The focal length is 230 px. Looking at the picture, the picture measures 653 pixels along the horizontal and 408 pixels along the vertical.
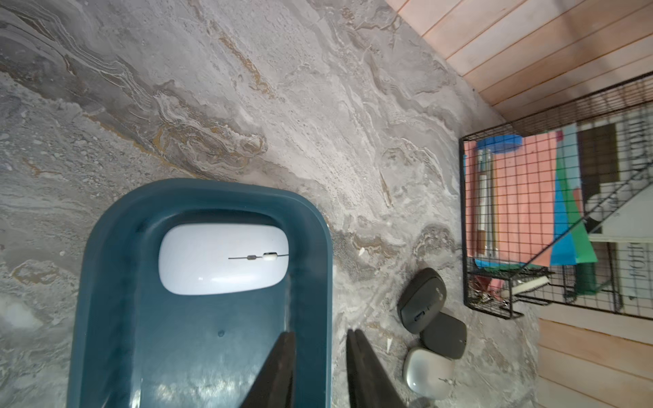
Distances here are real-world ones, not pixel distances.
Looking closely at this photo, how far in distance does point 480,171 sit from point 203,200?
45.1 cm

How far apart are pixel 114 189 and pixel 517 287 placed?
0.569 meters

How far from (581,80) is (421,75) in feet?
1.194

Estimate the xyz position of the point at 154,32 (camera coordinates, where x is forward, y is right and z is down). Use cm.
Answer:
(20.5, -14.9, -14.9)

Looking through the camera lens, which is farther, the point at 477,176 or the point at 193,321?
the point at 477,176

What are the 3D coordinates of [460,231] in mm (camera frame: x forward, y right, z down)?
(428, 263, 41)

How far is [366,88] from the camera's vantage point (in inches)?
12.96

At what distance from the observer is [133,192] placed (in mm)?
139

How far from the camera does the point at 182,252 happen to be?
7.29 inches

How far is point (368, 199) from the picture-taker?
0.319m

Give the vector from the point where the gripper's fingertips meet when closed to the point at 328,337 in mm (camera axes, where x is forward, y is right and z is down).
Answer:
(103, 7, 54)

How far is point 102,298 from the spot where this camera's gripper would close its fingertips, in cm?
14.3

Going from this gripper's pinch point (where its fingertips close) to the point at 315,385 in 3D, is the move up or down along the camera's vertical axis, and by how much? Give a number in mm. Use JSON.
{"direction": "down", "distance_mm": 98}

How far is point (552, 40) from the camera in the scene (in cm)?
41.1

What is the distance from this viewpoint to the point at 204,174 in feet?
0.714

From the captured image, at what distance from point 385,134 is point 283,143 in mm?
167

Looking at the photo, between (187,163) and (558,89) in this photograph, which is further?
(558,89)

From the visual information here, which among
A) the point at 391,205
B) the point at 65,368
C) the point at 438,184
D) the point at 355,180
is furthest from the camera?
the point at 438,184

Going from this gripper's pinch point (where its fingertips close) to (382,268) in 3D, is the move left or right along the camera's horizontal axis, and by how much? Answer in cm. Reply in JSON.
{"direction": "right", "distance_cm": 8.8}

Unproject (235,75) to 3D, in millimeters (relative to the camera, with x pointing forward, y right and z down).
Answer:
(238, -89, -129)

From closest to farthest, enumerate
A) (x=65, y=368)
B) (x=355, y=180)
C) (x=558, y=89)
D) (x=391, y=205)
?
(x=65, y=368)
(x=355, y=180)
(x=391, y=205)
(x=558, y=89)

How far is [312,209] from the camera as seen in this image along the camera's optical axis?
198 millimetres

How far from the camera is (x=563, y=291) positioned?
0.462 meters

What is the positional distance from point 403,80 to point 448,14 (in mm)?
147

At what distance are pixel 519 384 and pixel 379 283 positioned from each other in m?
0.488

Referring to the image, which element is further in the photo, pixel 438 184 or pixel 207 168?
pixel 438 184

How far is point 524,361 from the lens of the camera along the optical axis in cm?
53.0
